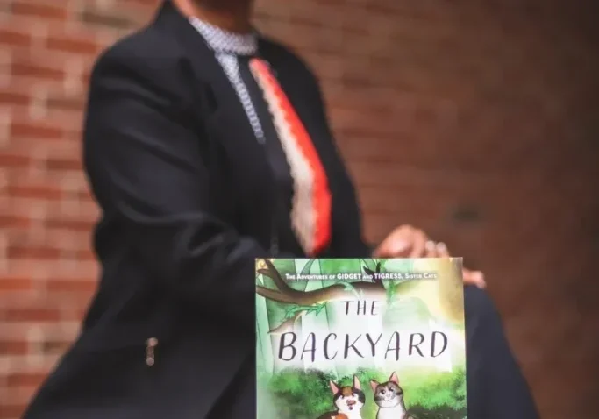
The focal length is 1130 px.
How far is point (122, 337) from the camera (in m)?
1.943
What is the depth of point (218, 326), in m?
1.935
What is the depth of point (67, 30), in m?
2.684
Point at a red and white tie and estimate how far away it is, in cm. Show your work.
Location: (299, 165)
Endpoints: (264, 61), (324, 247)
Size in pixels = √((324 − 264)² + (247 − 61)²) = 195 px
True size ≈ 37.0 cm
Depth = focal length × true size / size in pixels = 1130 × 37.0 / 195 = 214.4 cm
